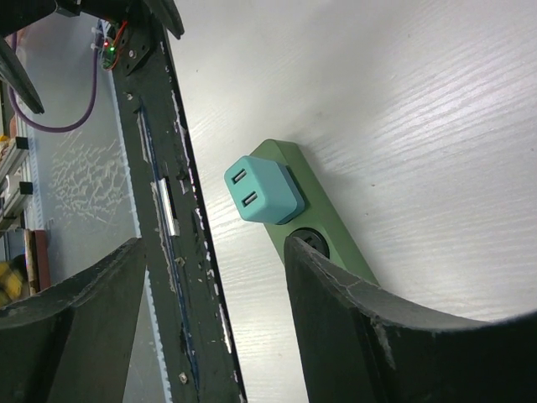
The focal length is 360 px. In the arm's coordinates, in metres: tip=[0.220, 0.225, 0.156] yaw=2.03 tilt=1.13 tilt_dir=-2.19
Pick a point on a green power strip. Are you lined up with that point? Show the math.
Green power strip: pixel (319, 218)
Where the gripper would land if lowered straight down: (365, 231)
Offset right in the image ≈ -0.021 m
Offset up in the image ≈ 0.009 m
Image right, in the arm's axes = (cos(yaw), sin(yaw)) = (cos(2.03), sin(2.03)) = (-0.443, 0.896)
Image up, in the arm's axes = (-sin(yaw), cos(yaw)) = (-0.896, -0.443)
Move = offset right * image right + offset up * image up = -0.021 * (-0.443, 0.896) + 0.009 * (-0.896, -0.443) = (0.001, -0.023) m
New position = tip + move = (0.220, 0.225) + (0.001, -0.023) = (0.221, 0.202) m
Distance to move = sqrt(0.001^2 + (-0.023)^2) = 0.023 m
Lined up (within 0.02 m)? 0.023 >= 0.02, so no
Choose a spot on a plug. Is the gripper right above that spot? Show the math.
Plug: pixel (269, 201)
Where the gripper would land if lowered straight down: (365, 231)
Offset right in the image ≈ -0.029 m
Offset up in the image ≈ 0.020 m
Image right, in the arm's axes = (cos(yaw), sin(yaw)) = (cos(2.03), sin(2.03)) = (-0.443, 0.896)
Image up, in the arm's axes = (-sin(yaw), cos(yaw)) = (-0.896, -0.443)
Move = offset right * image right + offset up * image up = -0.029 * (-0.443, 0.896) + 0.020 * (-0.896, -0.443) = (-0.005, -0.035) m
New position = tip + move = (0.220, 0.225) + (-0.005, -0.035) = (0.215, 0.190) m
Distance to move = sqrt((-0.005)^2 + (-0.035)^2) = 0.035 m
Lined up (within 0.02 m)? 0.035 >= 0.02, so no
